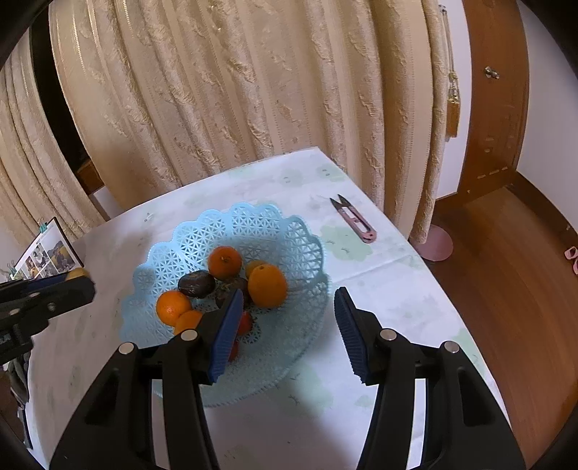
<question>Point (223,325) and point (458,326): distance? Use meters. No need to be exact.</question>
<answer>0.20 m</answer>
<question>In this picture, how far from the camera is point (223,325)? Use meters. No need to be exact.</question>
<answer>0.09 m</answer>
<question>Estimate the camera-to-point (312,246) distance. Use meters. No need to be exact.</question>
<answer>0.20 m</answer>
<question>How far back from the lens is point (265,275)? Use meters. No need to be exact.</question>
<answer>0.20 m</answer>
